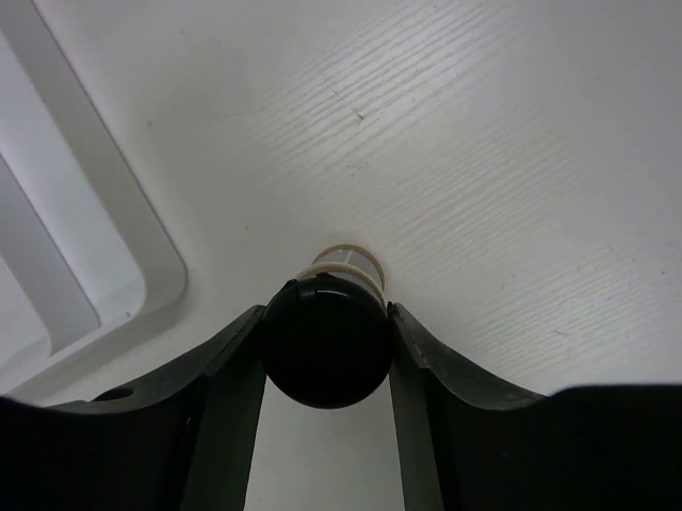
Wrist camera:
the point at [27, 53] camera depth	21 cm.
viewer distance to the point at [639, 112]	21 cm.
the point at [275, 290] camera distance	24 cm.
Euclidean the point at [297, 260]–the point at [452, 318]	9 cm.
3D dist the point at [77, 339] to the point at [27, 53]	15 cm.
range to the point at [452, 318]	23 cm.
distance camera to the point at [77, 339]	24 cm.
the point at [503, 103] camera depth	22 cm.
